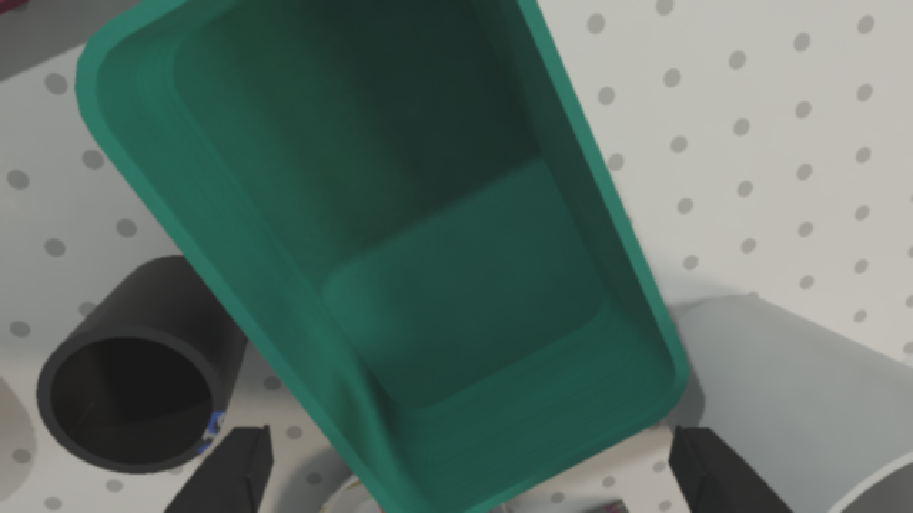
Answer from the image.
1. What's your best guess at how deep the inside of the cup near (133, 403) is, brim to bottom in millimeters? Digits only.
49
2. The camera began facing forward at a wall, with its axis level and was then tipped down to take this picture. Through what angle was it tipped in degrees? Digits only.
67
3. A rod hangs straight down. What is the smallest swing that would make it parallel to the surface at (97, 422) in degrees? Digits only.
1
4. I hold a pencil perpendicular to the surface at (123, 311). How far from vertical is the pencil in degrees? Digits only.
89
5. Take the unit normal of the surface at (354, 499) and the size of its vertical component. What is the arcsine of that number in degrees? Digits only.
90
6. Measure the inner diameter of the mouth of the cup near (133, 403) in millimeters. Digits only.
40
